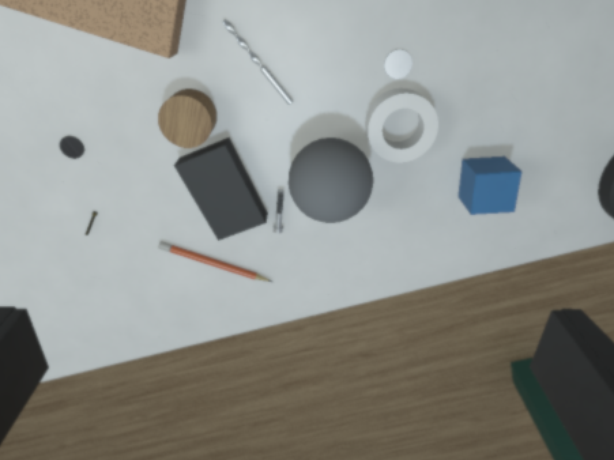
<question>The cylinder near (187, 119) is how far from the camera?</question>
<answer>Approximately 12.8in.</answer>
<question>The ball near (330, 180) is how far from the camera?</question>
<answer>Approximately 12.1in.</answer>
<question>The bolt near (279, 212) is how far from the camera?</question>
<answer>Approximately 15.1in.</answer>
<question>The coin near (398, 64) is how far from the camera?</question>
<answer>Approximately 12.9in.</answer>
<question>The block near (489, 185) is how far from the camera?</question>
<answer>Approximately 13.4in.</answer>
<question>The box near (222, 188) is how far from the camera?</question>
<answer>Approximately 14.1in.</answer>
